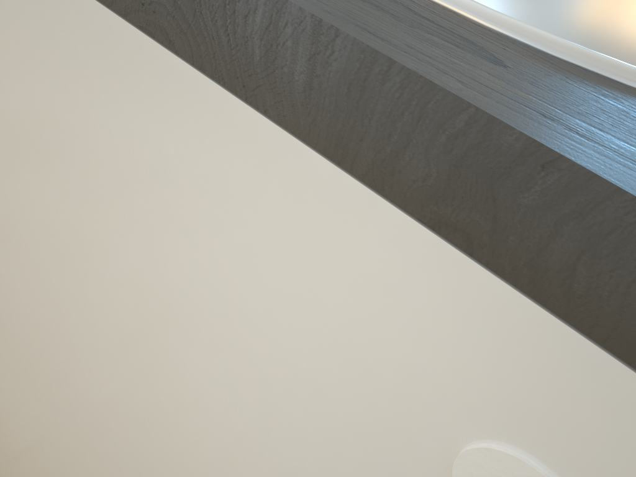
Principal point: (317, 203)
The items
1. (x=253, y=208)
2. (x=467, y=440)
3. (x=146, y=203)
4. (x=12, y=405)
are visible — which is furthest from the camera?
(x=12, y=405)

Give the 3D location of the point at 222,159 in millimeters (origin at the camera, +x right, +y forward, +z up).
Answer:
(-37, 214, 17)

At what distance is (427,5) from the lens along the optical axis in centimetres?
20

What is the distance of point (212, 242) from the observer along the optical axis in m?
0.24

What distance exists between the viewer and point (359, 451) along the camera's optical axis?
23cm

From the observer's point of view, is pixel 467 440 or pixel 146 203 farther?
pixel 146 203

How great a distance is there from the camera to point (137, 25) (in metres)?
0.22

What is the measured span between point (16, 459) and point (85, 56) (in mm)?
595

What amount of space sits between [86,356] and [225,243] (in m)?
0.21

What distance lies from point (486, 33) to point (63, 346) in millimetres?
363

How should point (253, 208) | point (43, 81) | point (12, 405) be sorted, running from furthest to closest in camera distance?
1. point (12, 405)
2. point (43, 81)
3. point (253, 208)

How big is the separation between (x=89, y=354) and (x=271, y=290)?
0.22m

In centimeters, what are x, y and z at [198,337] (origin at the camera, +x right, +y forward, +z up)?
(-6, 27, -7)

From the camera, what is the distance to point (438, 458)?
0.65 feet

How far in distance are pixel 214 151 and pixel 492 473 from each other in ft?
0.49

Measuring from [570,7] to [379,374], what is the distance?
45 cm

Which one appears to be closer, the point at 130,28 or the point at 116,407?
the point at 130,28

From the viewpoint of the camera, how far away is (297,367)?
0.76ft

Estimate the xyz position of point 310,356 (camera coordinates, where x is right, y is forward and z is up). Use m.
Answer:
(0.00, 0.22, -0.06)

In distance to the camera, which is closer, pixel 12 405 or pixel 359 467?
pixel 359 467

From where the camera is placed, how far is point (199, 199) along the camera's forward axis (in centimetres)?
23

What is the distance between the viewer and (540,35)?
195mm

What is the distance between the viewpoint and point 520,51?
19 cm
